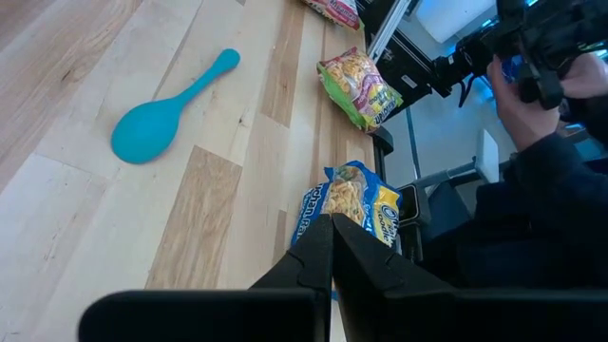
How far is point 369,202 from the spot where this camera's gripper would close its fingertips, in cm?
20.2

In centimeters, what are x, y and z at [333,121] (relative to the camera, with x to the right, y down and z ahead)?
(3.6, -6.9, 40.5)

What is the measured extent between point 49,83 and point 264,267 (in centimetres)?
20.2

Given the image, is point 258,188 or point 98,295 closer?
point 98,295

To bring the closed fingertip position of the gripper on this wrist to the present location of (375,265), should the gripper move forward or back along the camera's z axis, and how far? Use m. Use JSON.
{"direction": "back", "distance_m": 0.042}

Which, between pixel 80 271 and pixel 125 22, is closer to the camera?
pixel 80 271

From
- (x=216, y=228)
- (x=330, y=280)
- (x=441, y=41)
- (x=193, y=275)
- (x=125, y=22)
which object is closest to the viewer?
(x=330, y=280)

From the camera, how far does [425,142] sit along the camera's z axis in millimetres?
2763

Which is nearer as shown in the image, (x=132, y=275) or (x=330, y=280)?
(x=330, y=280)

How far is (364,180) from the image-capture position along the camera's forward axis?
309 mm

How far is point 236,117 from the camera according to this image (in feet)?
0.982

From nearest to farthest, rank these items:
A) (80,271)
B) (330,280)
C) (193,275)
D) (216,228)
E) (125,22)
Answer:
1. (330,280)
2. (80,271)
3. (193,275)
4. (216,228)
5. (125,22)

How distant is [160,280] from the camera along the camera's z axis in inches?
7.82

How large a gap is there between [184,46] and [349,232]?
0.282 m

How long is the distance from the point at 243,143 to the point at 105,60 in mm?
127

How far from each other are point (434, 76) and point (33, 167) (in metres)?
0.735

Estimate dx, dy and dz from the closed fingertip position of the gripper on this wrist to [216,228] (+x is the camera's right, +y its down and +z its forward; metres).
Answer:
(-0.080, 0.023, 0.129)

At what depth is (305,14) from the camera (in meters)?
0.479

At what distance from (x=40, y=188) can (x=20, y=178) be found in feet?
0.036

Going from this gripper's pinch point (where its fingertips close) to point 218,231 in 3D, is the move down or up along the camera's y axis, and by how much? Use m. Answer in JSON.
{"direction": "down", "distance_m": 0.026}

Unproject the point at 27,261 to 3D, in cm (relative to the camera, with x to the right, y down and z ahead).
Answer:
(-14.9, 4.7, 16.3)

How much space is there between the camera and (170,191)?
8.97 inches

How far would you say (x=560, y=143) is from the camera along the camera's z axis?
349mm

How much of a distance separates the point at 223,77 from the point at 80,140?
0.148 m

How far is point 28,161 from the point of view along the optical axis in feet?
0.594

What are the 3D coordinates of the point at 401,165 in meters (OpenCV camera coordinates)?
(0.718, -0.061, 2.319)

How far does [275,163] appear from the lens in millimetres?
306
